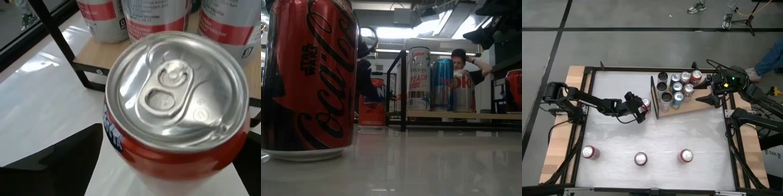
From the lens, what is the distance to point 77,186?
0.261ft

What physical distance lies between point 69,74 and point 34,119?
0.073 meters

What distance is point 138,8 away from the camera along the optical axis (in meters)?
0.128

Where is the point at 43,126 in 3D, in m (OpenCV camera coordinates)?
(-0.102, 0.034, 0.214)

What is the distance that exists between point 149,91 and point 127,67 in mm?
16

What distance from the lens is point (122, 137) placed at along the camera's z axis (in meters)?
0.068

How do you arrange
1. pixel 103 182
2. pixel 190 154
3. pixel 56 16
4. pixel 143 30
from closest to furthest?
pixel 190 154, pixel 143 30, pixel 103 182, pixel 56 16

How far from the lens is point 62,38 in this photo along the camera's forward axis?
175 mm

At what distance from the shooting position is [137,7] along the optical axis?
128 mm

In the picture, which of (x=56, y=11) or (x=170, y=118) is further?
(x=56, y=11)

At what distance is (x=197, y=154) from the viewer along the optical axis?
58mm

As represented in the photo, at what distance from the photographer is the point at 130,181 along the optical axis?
0.536 feet

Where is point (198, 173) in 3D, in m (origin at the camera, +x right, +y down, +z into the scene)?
(0.025, 0.028, 0.062)

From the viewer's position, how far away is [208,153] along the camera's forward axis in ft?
0.192

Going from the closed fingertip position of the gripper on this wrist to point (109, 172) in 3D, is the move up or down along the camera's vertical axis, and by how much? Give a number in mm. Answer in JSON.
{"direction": "down", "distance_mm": 52}

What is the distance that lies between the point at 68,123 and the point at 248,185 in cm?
18.3

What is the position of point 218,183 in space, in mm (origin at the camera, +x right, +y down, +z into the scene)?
(78, 76, 148)

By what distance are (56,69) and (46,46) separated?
62mm

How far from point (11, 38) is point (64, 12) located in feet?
0.331

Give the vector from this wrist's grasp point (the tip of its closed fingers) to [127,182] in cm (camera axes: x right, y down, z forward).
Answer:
(-2.2, 5.8, 5.5)

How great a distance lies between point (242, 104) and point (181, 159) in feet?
0.097

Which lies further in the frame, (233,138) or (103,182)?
(103,182)

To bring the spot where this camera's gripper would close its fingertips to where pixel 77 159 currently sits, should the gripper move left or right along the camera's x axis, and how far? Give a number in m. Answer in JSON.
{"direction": "left", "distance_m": 0.042}

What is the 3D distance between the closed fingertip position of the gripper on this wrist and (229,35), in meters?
0.090

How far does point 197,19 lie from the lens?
159 mm

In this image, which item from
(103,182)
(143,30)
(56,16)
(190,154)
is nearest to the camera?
(190,154)

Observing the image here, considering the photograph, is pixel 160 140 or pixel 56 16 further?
pixel 56 16
